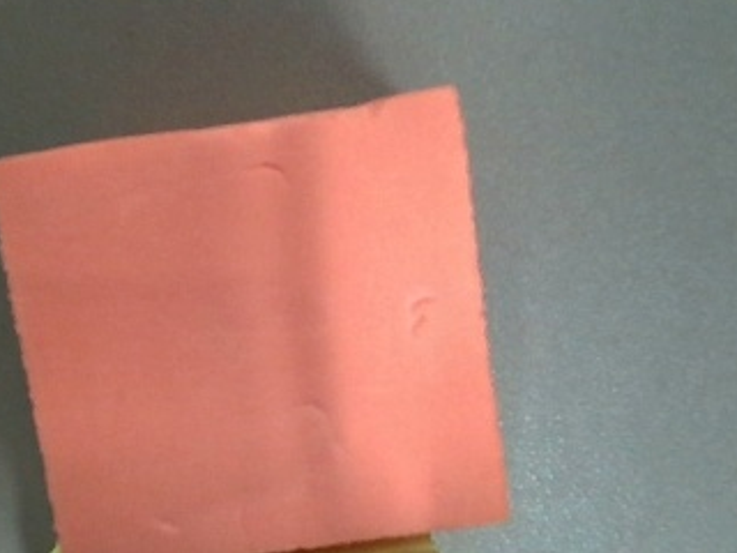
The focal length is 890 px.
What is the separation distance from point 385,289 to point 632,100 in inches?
3.45

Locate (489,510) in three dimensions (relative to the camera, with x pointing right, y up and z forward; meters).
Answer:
(0.016, -0.031, 0.120)

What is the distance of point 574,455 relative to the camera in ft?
0.606

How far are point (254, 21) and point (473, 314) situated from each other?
8.6cm

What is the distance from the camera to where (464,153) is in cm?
11.6

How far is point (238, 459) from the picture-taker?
0.117 metres

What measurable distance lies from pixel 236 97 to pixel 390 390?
8.1 cm

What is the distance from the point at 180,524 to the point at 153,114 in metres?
0.088

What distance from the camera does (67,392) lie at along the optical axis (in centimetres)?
11.7

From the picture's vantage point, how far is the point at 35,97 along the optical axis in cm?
17.2

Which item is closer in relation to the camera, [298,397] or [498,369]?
[298,397]

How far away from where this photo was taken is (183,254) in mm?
117

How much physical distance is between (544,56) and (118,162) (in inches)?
3.76

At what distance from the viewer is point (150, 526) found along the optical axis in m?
0.117

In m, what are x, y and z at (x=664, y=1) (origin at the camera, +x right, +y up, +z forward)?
(0.057, 0.053, 0.179)

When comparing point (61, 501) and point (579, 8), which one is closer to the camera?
point (61, 501)

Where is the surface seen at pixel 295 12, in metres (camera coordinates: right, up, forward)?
(-0.014, 0.051, 0.174)

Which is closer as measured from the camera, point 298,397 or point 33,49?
point 298,397

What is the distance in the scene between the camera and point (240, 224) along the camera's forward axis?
117 millimetres

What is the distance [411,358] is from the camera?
0.118 meters
